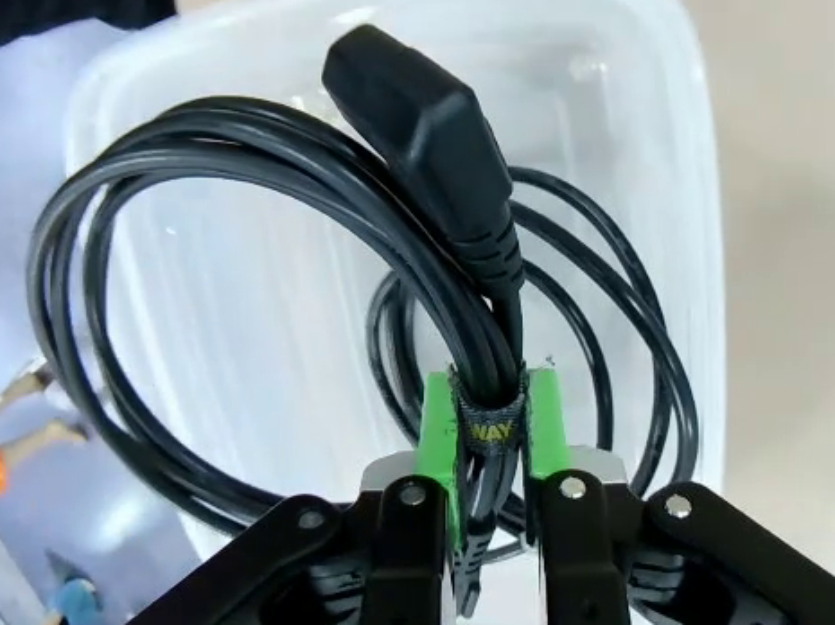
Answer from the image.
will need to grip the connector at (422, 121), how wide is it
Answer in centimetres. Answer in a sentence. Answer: In reality, the connector at (422, 121) is 1.7 centimetres wide.
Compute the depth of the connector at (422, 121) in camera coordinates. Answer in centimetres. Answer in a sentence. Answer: Relative to the camera, the connector at (422, 121) sits at a depth of 9.9 centimetres.
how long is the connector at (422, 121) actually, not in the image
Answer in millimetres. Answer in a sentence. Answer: Measured end to end, the connector at (422, 121) is approximately 51 millimetres.
